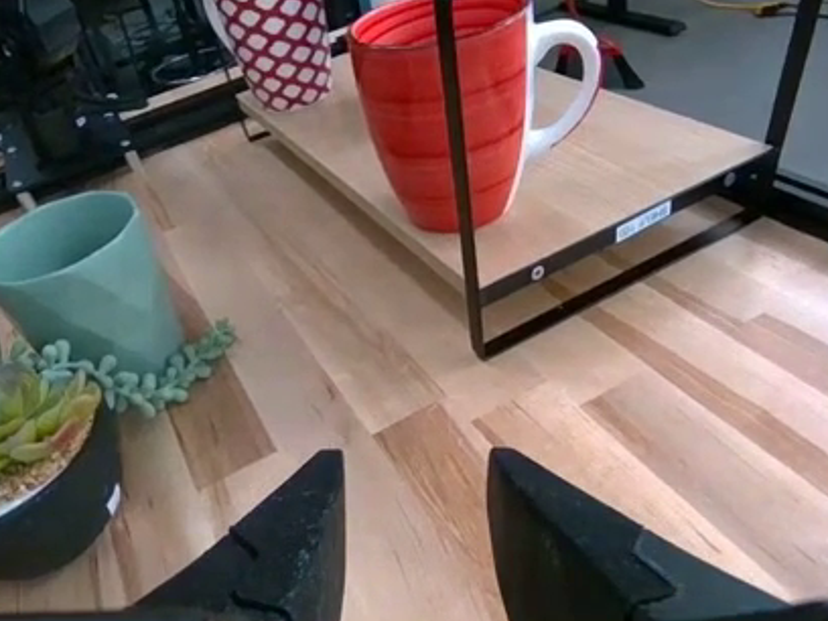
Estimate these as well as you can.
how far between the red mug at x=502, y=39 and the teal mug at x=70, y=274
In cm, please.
22.4 centimetres
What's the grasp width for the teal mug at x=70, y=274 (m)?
0.077 metres
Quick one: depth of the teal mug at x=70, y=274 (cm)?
31.2 centimetres
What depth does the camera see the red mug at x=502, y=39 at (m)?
0.286 metres
